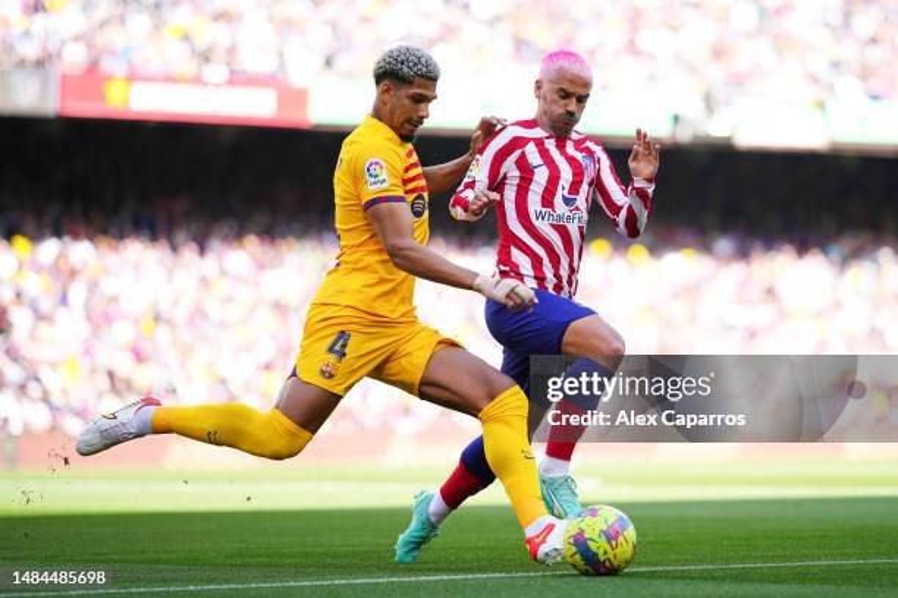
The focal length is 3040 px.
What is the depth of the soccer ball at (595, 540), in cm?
1114.8
